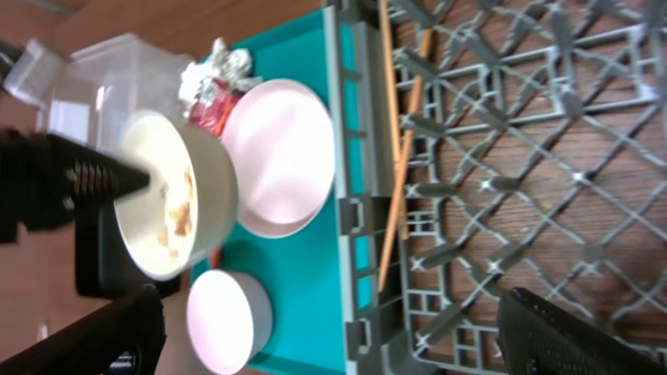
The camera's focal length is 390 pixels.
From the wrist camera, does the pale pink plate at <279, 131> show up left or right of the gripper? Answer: Left.
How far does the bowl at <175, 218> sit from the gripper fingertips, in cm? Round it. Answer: 26 cm.
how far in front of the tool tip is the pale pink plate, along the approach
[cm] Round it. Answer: 38 cm.
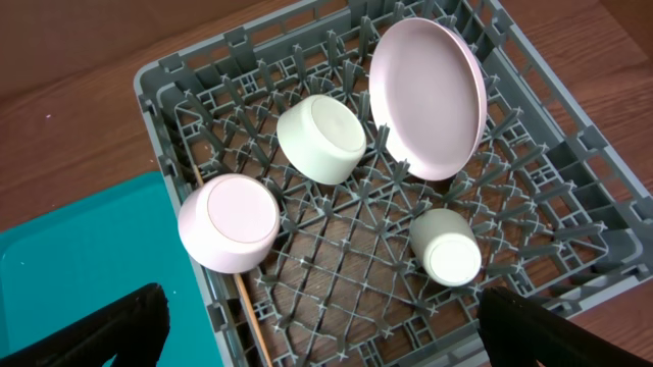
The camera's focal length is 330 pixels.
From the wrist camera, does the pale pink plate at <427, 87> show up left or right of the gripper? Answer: Right.
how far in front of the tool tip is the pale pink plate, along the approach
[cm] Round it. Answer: 32 cm.
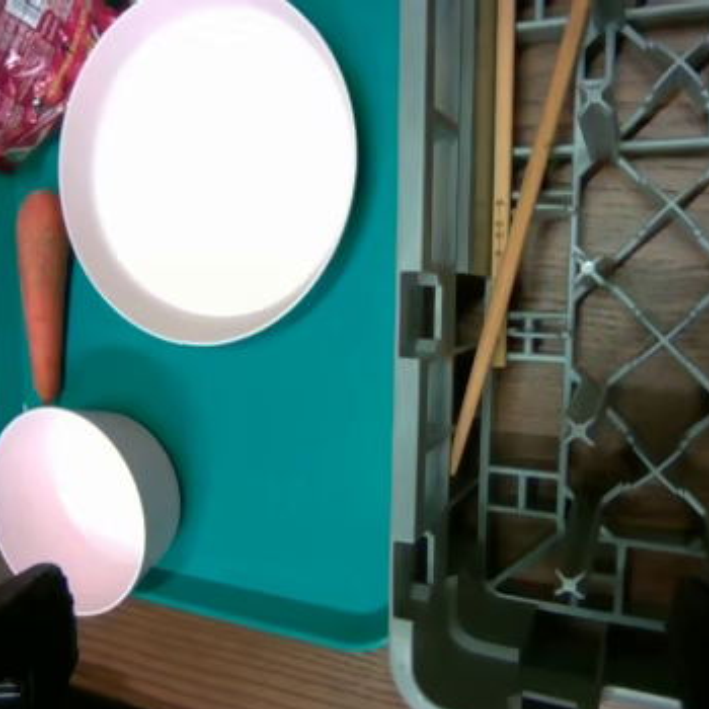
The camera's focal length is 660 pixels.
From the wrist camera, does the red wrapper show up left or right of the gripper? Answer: Left.
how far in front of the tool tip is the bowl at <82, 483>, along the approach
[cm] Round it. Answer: 27 cm.
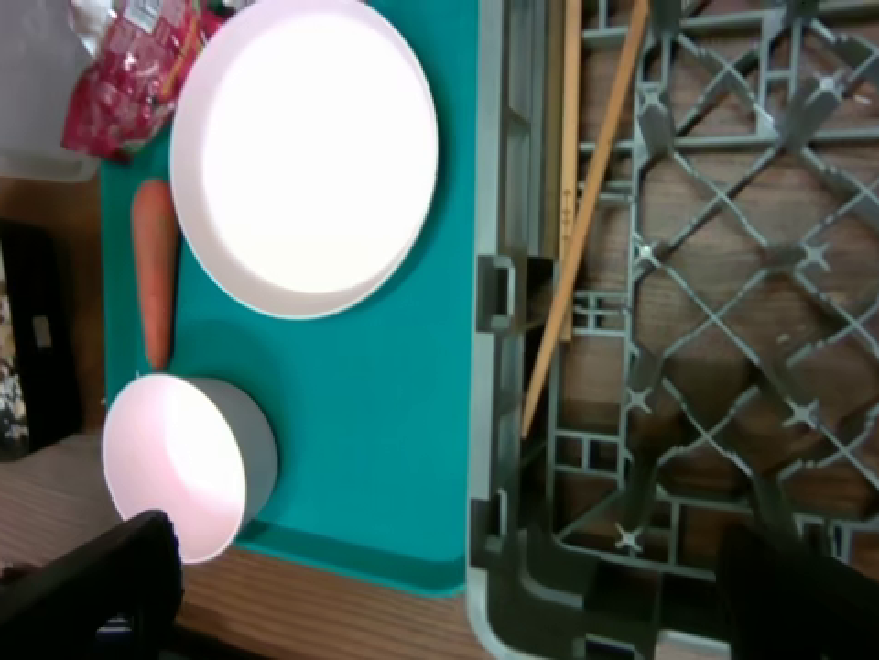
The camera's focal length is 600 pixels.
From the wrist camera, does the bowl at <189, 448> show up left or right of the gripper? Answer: Left.
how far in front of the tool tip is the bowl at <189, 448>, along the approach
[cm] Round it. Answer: 27 cm.
